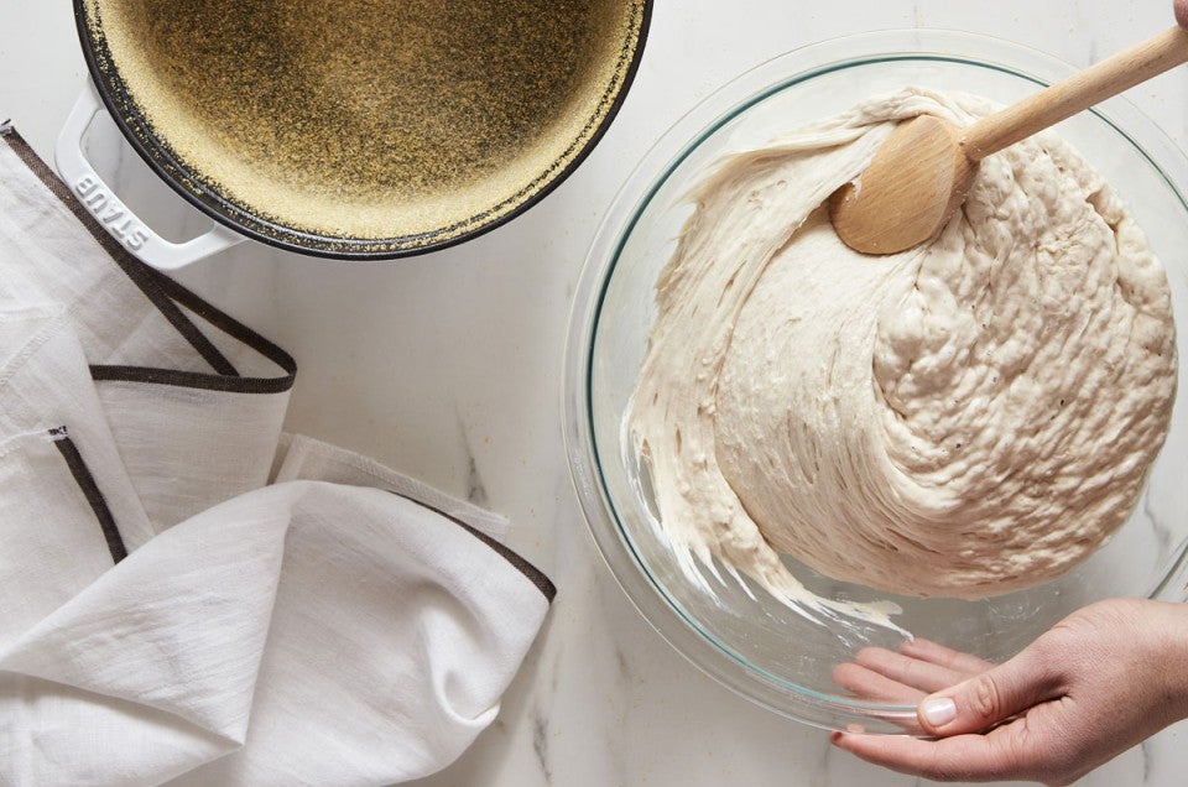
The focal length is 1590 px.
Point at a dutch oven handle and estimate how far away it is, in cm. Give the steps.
Location: (116, 208)
Endpoints: (60, 134), (186, 262)
Apparent size = √((186 − 60)² + (262 − 134)²) = 180 px
True size ≈ 7.8 cm
Depth = focal length × true size / apparent size = 1590 × 7.8 / 180 = 68.9 cm
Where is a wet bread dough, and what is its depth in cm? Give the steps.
Location: (906, 371)
Endpoints: (635, 394), (1173, 345)
Apparent size = √((1173 − 635)² + (394 − 345)²) = 540 px
True size ≈ 24.0 cm
Depth = focal length × true size / apparent size = 1590 × 24.0 / 540 = 70.7 cm
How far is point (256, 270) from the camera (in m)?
0.786
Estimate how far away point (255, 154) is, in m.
0.768
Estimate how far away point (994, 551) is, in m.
0.723
